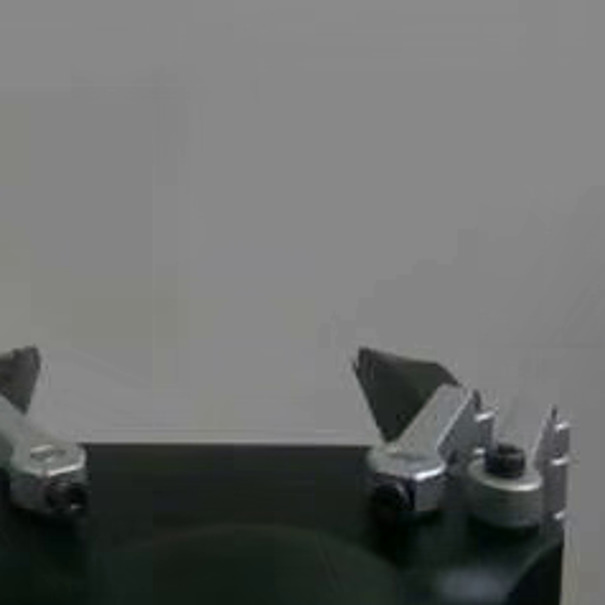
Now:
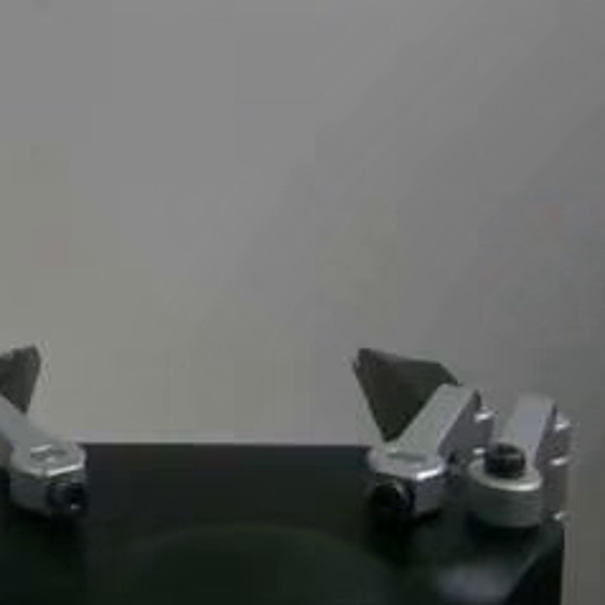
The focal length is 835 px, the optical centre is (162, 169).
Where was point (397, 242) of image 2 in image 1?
[577, 530]
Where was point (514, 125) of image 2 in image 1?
out of view
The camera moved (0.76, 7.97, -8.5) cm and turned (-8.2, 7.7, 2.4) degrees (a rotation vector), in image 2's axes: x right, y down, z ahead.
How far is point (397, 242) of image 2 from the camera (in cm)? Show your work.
In image 1: (577, 530)
Lens distortion: small
Without the rotation = (577, 530) rotated by (8.2, -7.7, -2.4) degrees = (440, 367)
Disparity in y = 367 - 242 = 125 px
Pixels from centre = 367 - 169 = 198 px
Depth = (focal length * move down - pixels from centre * move ahead) / disparity = (835 * 7.97 - 198 * (-8.5)) / 125 = (6654.95 - (-1683)) / 125 = 8337.95 / 125 = 66.7 cm
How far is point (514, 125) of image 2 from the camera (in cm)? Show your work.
In image 1: out of view, so can't triangulate
Depth: about 64.9 cm
